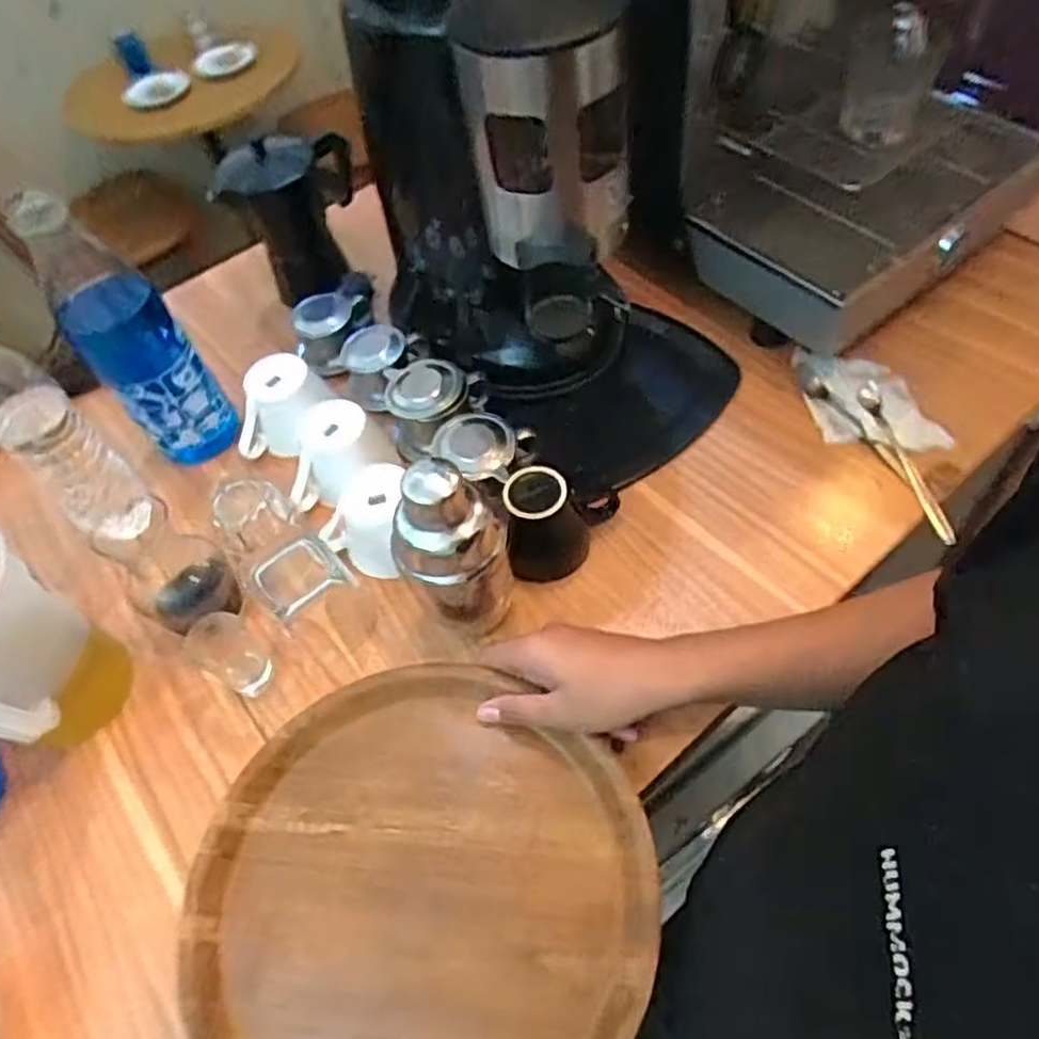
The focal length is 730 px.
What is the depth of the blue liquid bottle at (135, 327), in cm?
63.9
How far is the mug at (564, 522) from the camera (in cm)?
60.5
